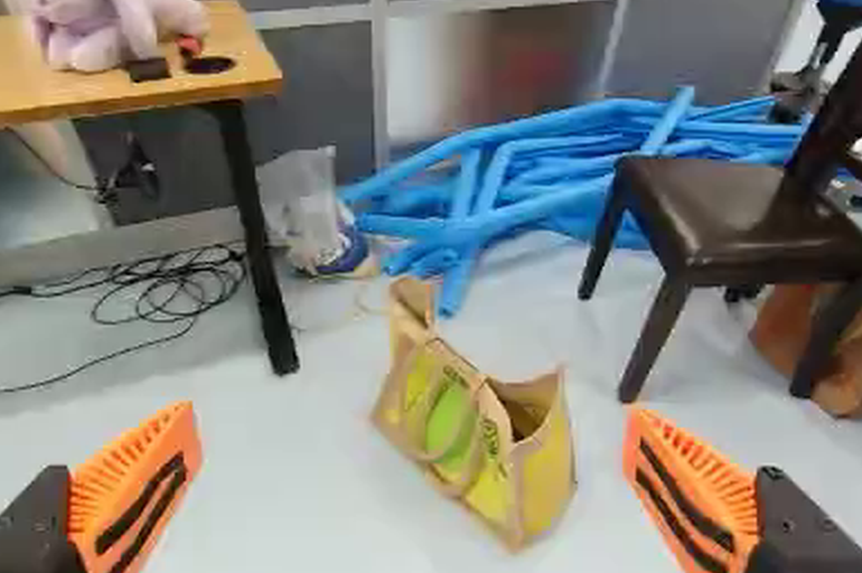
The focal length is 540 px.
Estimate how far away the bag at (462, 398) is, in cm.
105.0
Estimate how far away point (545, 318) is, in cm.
148.8
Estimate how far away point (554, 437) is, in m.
0.878
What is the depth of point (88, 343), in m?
1.399
